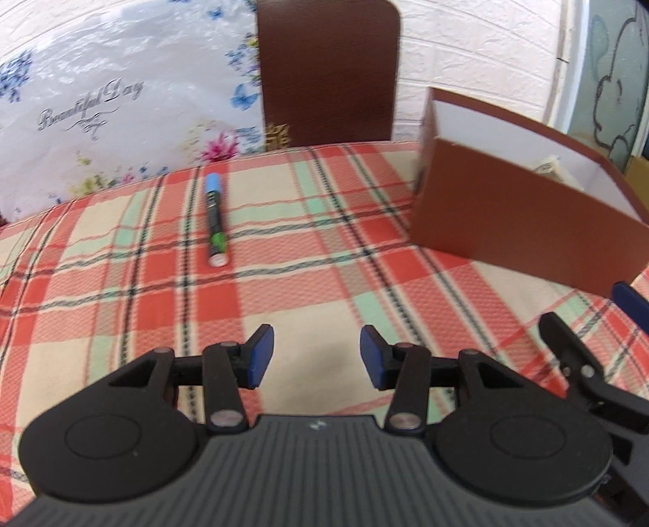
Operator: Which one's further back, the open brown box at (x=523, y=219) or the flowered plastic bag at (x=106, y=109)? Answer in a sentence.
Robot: The flowered plastic bag is the farther one.
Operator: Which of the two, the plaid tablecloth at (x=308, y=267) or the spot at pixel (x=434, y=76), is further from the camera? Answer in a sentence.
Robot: My answer is the spot at pixel (x=434, y=76).
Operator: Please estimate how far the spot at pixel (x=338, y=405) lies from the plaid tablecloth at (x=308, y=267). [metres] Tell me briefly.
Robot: ~0.113 meters
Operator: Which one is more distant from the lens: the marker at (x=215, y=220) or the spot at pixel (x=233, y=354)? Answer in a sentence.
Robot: The more distant is the marker at (x=215, y=220).
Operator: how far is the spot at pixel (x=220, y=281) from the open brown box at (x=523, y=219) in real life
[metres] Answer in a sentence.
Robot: The distance is about 0.244 meters.
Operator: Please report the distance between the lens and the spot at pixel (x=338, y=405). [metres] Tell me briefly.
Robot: 0.158 meters, roughly.
